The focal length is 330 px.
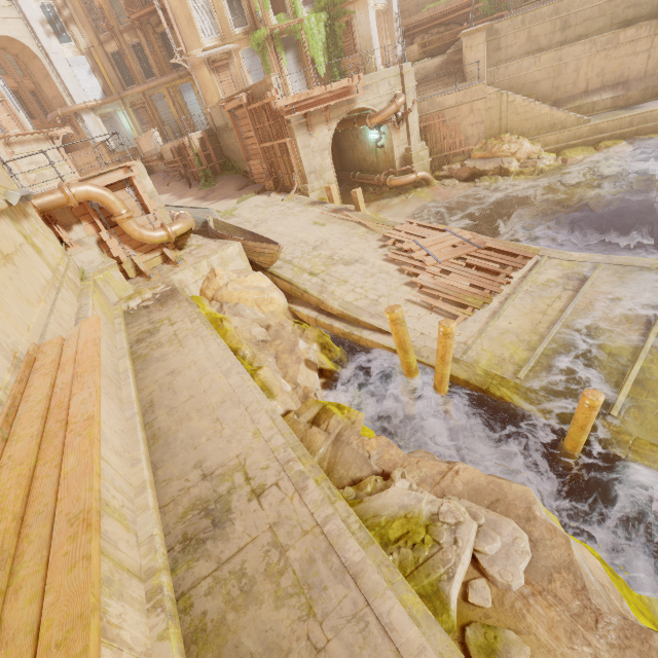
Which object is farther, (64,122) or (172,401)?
(64,122)

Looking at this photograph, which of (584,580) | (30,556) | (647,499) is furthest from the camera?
(647,499)

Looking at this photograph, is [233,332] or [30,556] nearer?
[30,556]

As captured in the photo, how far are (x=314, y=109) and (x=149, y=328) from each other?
48.6ft

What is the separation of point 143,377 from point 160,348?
3.12 ft

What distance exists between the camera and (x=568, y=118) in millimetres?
18406

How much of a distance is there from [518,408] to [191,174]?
25051 mm

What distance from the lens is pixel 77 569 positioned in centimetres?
156

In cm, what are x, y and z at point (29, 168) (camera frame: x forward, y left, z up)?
(2381, 2169, 1165)

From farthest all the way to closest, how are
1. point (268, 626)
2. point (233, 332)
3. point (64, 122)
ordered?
point (64, 122)
point (233, 332)
point (268, 626)

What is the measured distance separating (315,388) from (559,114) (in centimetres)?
2130

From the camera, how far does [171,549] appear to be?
3389 millimetres

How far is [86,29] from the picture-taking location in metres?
28.4

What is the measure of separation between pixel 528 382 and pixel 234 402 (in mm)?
6264

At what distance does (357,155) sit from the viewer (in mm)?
23984

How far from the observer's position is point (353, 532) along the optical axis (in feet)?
11.3

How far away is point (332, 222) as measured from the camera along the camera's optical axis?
15539 mm

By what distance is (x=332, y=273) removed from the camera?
12.1 m

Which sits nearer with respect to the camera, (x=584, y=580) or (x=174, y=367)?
(x=584, y=580)

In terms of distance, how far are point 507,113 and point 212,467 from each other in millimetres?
23377

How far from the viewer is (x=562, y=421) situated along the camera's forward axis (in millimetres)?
6395

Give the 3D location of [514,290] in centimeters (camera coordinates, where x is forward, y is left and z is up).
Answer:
(995, -561, 117)

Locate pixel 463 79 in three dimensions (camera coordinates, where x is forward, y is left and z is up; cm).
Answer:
(2009, -819, 1523)
